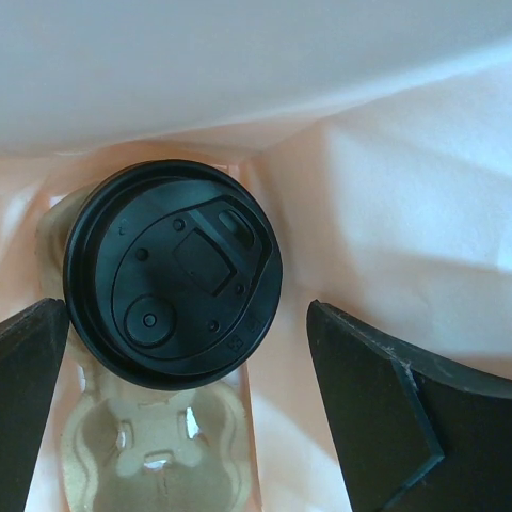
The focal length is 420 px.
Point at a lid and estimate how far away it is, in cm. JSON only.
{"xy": [172, 272], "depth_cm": 15.0}
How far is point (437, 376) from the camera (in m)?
0.079
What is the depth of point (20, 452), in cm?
11.0
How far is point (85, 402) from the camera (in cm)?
16.7
